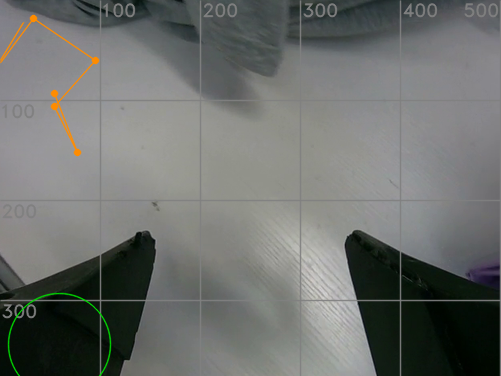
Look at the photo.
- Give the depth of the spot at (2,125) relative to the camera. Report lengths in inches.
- 11.1 inches
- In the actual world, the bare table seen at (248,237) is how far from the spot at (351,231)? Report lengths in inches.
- 3.4 inches
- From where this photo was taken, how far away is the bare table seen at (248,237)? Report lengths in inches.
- 10.2 inches
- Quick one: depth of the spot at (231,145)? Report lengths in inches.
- 11.0 inches
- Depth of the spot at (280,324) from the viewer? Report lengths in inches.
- 9.5 inches
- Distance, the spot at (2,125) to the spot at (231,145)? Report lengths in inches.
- 8.1 inches
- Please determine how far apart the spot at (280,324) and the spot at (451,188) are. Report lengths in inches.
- 7.4 inches
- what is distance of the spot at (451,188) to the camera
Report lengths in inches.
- 10.6 inches
